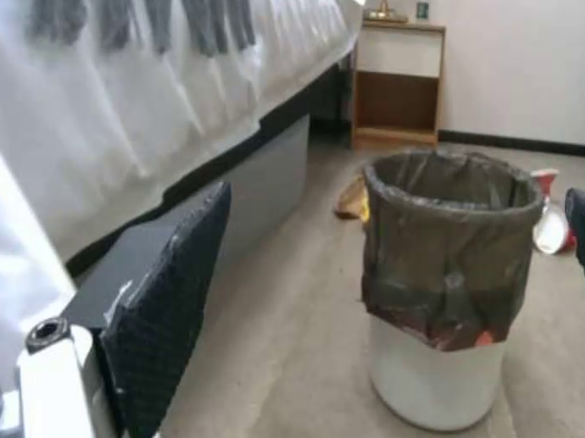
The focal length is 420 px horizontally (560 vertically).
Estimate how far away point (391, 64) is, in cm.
172.3
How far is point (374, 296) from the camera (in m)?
0.542
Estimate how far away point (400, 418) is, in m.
0.572
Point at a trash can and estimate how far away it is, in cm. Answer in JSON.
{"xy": [454, 215], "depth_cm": 48.1}
